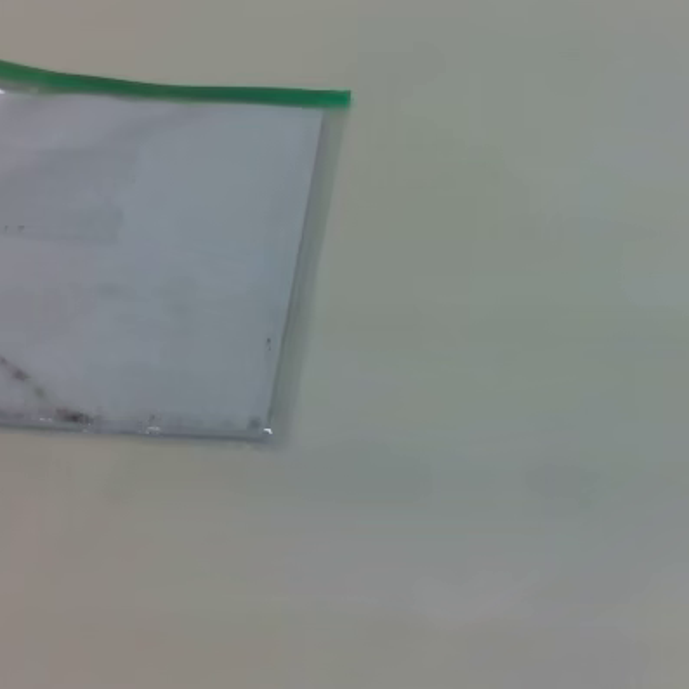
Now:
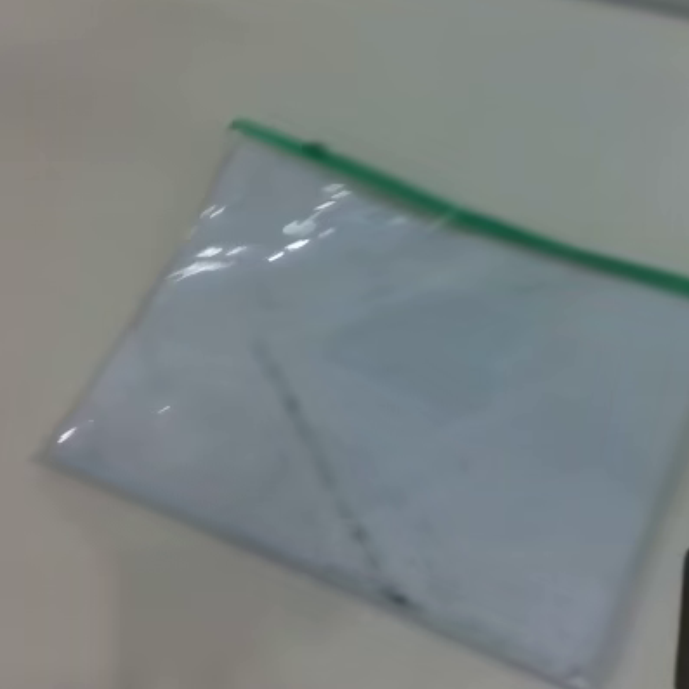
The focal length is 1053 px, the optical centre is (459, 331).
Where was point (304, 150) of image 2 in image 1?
out of view
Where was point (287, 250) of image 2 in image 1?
out of view
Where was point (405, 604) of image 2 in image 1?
[82, 420]
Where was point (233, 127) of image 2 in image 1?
out of view
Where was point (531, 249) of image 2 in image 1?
[131, 95]
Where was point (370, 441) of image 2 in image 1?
[10, 293]
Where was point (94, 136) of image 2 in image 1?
out of view
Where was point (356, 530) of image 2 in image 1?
[16, 371]
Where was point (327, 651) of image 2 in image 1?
[12, 480]
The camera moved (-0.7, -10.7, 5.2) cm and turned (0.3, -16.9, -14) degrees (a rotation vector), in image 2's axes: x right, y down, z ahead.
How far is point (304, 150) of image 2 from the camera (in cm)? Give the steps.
Same point in image 1: out of view, so can't triangulate
Depth ≈ 64.8 cm
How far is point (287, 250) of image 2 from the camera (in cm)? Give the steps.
Same point in image 1: out of view, so can't triangulate
Depth ≈ 60.9 cm
